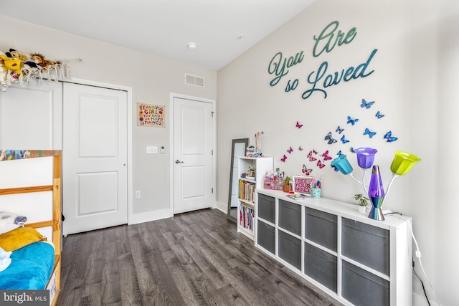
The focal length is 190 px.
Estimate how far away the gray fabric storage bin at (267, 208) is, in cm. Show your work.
Edge pixels: (258, 193), (274, 223)
Actual size ≈ 37.2 cm
Size in the image = √((274 − 258)² + (223 − 193)²) = 34 px
Depth = focal length × actual size ÷ size in the image = 190 × 37.2 ÷ 34 = 207.9 cm
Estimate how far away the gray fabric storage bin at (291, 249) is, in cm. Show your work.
Edge pixels: (278, 229), (300, 270)
Actual size ≈ 43.3 cm
Size in the image = √((300 − 278)² + (270 − 229)²) = 47 px
Depth = focal length × actual size ÷ size in the image = 190 × 43.3 ÷ 47 = 175.0 cm
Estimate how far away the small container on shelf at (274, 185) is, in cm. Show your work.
Edge pixels: (263, 183), (283, 185)
Actual size ≈ 23.2 cm
Size in the image = √((283 − 263)² + (185 − 183)²) = 20 px
Depth = focal length × actual size ÷ size in the image = 190 × 23.2 ÷ 20 = 220.4 cm
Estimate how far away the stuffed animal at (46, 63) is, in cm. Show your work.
Edge pixels: (29, 54), (59, 65)
Actual size ≈ 37.3 cm
Size in the image = √((59 − 29)² + (65 − 54)²) = 32 px
Depth = focal length × actual size ÷ size in the image = 190 × 37.3 ÷ 32 = 221.5 cm
